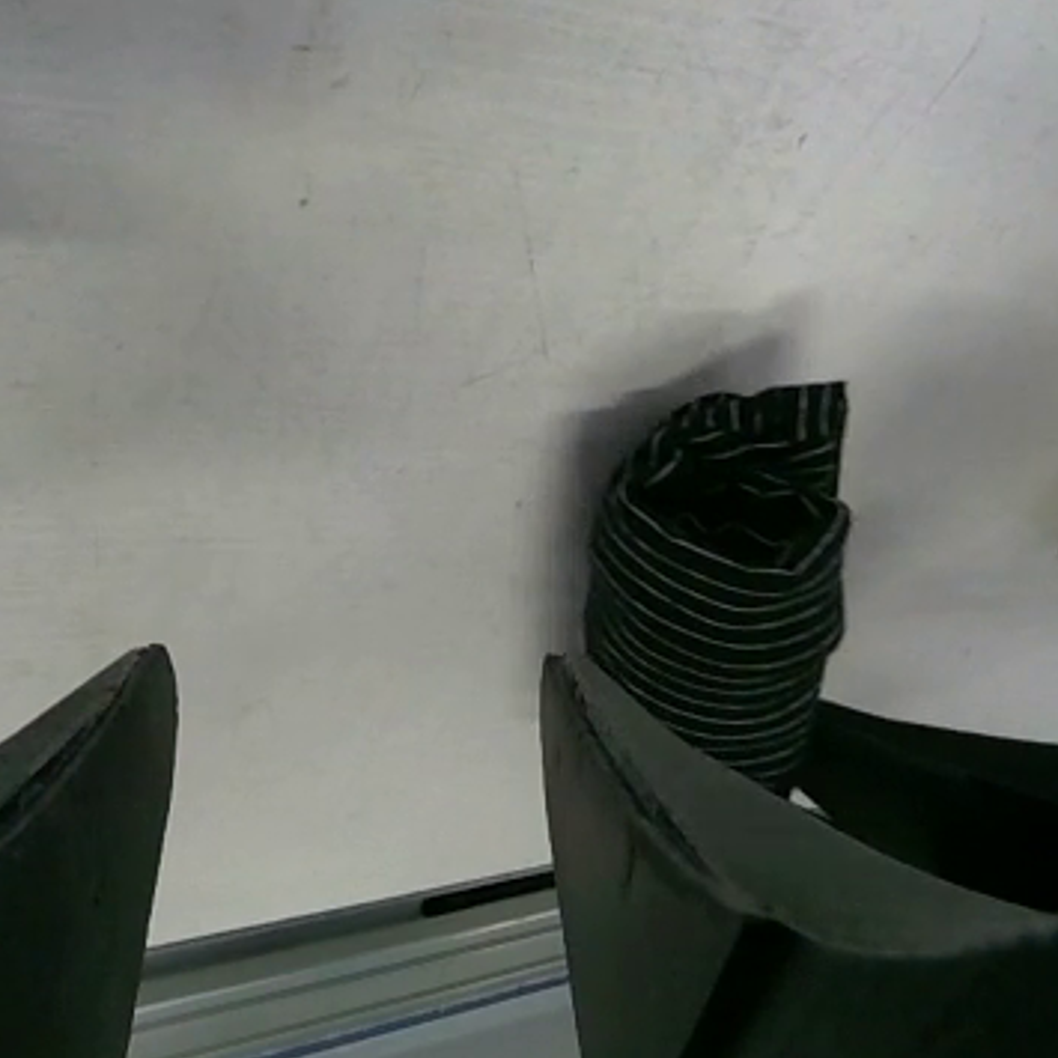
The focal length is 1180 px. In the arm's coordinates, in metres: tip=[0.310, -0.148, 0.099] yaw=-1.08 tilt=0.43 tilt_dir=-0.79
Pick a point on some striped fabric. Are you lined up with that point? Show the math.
Striped fabric: at (716, 609)
Going straight down, the gripper lands at: (182, 321)
Gap right in the picture ≈ 0.092 m
Gap up in the picture ≈ -0.065 m
Picture right, in the arm's axes = (cos(yaw), sin(yaw)) = (cos(-1.08), sin(-1.08)) = (0.471, -0.882)
Picture up, in the arm's axes = (-sin(yaw), cos(yaw)) = (0.882, 0.471)
Move = gap right × picture right + gap up × picture up = 0.092 × (0.471, -0.882) + (-0.065) × (0.882, 0.471) = (-0.014, -0.112) m
New position = tip + move = (0.310, -0.148) + (-0.014, -0.112) = (0.296, -0.260) m
Length of the move = √((-0.014)² + (-0.112)²) = 0.113 m
Lined up (within 0.02 m)? 0.113 ≥ 0.02, so no
